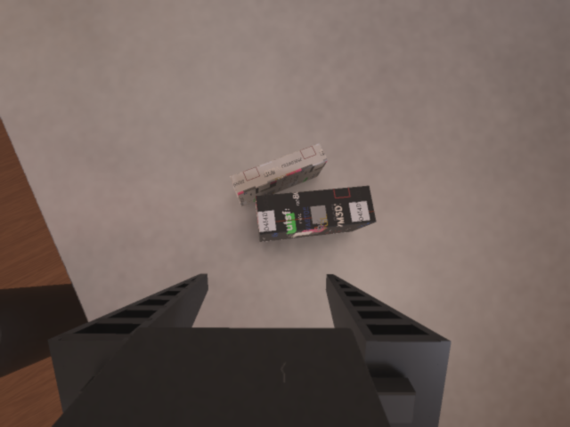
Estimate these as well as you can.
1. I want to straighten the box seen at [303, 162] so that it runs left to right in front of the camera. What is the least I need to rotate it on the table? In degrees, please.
24
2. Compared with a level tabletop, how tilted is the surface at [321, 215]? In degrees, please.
0
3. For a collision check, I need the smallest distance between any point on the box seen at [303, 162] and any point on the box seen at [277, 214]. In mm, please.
11
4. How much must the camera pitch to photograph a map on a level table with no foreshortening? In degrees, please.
13
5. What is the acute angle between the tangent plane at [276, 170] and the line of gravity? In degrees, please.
90
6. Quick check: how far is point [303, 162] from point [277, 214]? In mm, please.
66
